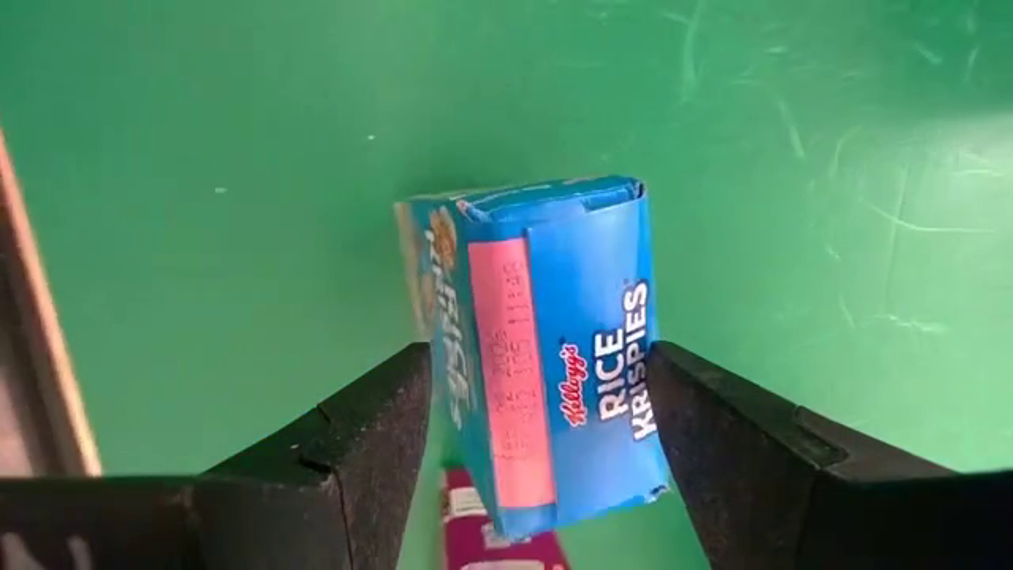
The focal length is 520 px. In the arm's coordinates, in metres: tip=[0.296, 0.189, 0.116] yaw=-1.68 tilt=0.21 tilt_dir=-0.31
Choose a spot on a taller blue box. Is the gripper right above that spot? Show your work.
Taller blue box: at (529, 254)
Going straight down, the gripper lands at: (552, 368)
Gap right in the image ≈ -0.007 m
Gap up in the image ≈ 0.025 m
Image right, in the arm's axes = (cos(yaw), sin(yaw)) = (cos(-1.68), sin(-1.68)) = (-0.109, -0.994)
Image up, in the arm's axes = (-sin(yaw), cos(yaw)) = (0.994, -0.109)
Move = gap right × image right + gap up × image up = -0.007 × (-0.109, -0.994) + 0.025 × (0.994, -0.109) = (0.026, 0.004) m
New position = tip + move = (0.296, 0.189) + (0.026, 0.004) = (0.322, 0.193) m
Distance to move = √(0.026² + 0.004²) = 0.026 m
Lined up (within 0.02 m)? 0.026 ≥ 0.02, so no
